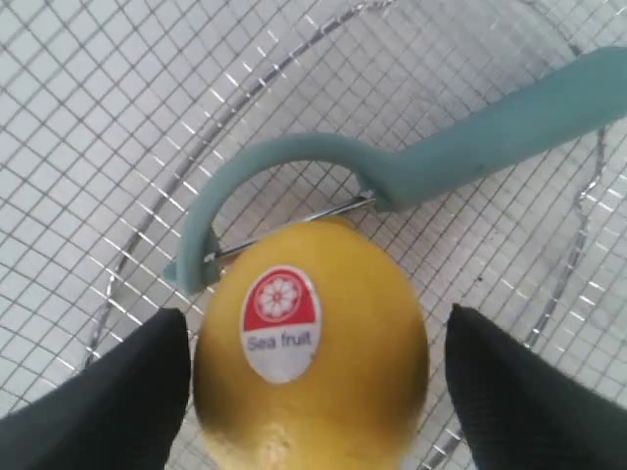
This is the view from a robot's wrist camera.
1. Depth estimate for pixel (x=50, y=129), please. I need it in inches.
around 5.5 inches
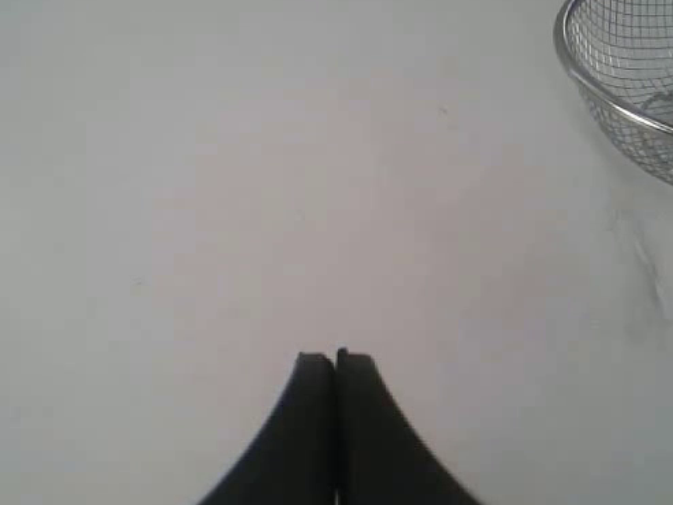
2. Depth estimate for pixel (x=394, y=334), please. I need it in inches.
around 11.4 inches
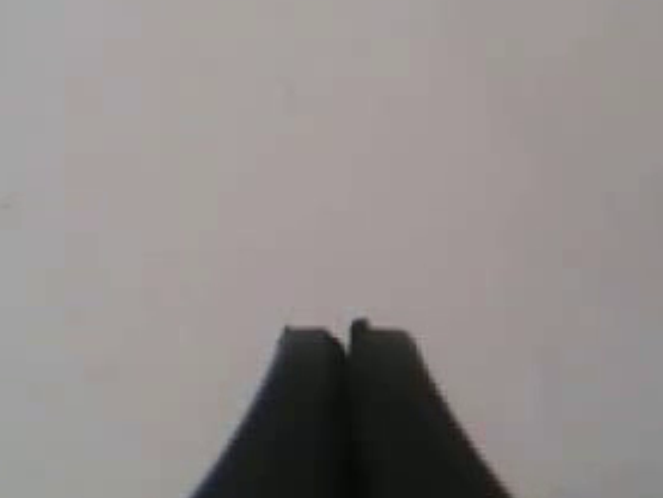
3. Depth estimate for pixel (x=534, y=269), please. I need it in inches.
around 11.6 inches
